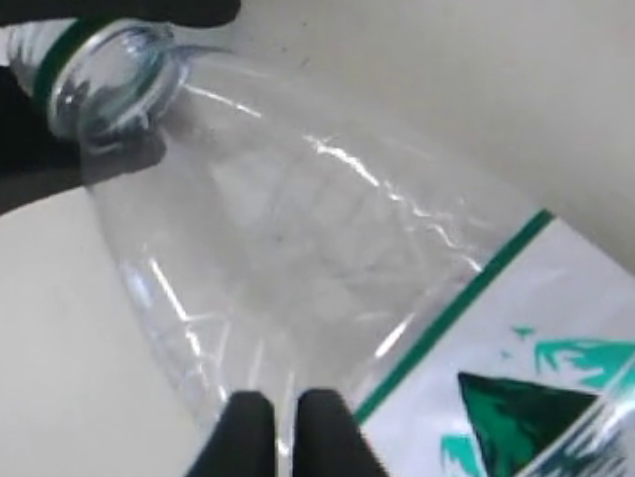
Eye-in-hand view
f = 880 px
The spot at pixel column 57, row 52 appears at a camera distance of 16.8 centimeters.
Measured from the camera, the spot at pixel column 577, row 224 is 16.4 centimeters away.
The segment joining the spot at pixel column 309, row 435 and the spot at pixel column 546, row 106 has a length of 8.8 centimeters.
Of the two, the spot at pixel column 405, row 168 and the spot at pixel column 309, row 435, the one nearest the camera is the spot at pixel column 309, row 435.
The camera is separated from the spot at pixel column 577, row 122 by 16.1 centimeters.
